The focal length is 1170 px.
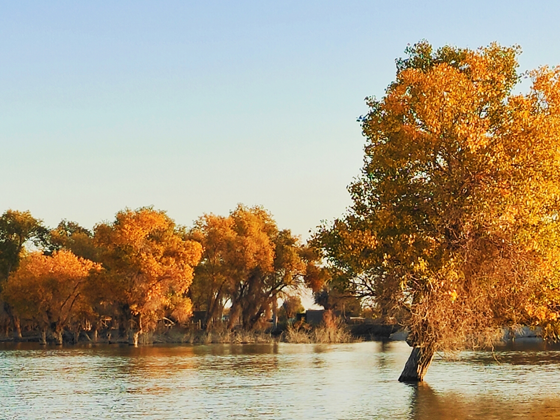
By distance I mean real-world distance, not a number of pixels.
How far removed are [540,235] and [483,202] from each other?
2.70 m

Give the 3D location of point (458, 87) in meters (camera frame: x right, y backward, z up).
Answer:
(5.91, -39.41, 4.04)

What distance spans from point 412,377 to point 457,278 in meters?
6.58

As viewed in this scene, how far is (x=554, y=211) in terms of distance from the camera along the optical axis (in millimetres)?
40469

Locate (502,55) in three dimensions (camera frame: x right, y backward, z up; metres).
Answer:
(7.78, -41.78, 5.40)

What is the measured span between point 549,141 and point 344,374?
18630 millimetres

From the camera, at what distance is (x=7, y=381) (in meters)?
50.9

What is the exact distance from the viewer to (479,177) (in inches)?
1534

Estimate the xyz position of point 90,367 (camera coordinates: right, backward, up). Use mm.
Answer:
(-10339, -63256, -8587)

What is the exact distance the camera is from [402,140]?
39177mm

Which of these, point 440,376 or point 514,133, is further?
point 440,376

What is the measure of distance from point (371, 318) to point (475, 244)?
4.55 m

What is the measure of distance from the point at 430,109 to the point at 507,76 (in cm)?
416

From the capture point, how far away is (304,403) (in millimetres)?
35941

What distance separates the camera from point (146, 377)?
170ft

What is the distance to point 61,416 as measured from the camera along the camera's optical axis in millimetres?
32399

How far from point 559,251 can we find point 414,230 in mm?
4952

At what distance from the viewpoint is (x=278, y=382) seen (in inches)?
1875

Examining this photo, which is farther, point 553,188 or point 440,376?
point 440,376

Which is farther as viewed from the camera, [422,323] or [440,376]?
[440,376]

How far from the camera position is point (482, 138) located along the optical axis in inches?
1518
